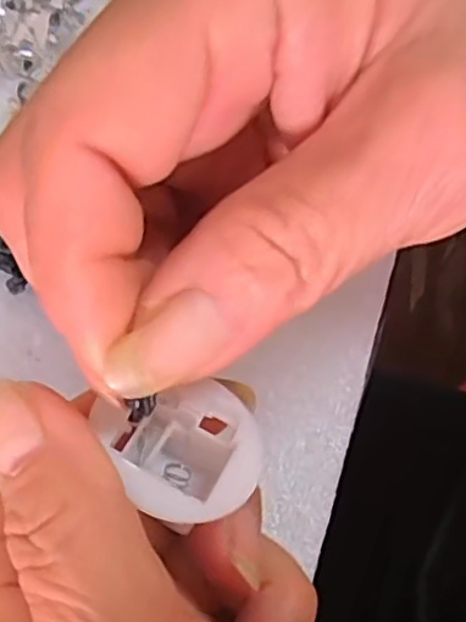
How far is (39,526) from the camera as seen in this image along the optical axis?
11.1 cm

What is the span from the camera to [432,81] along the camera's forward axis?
0.12 meters

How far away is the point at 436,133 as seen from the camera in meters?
0.12

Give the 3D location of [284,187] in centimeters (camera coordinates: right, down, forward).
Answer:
(0.7, -1.8, 12.3)

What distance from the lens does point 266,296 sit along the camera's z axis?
0.12 m

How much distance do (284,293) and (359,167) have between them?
0.02 meters

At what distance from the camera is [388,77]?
122 millimetres

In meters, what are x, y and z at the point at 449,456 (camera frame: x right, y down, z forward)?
(0.125, 0.087, 0.440)

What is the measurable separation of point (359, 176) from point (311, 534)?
0.352 ft

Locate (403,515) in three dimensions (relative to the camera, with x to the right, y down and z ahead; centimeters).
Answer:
(10.0, 12.3, 43.8)

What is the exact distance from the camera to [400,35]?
4.83 inches

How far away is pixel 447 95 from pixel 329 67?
0.060 feet

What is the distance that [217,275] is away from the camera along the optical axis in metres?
0.12

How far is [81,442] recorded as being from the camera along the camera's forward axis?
0.12 m

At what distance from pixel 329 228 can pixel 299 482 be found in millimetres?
97

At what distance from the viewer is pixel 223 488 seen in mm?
130
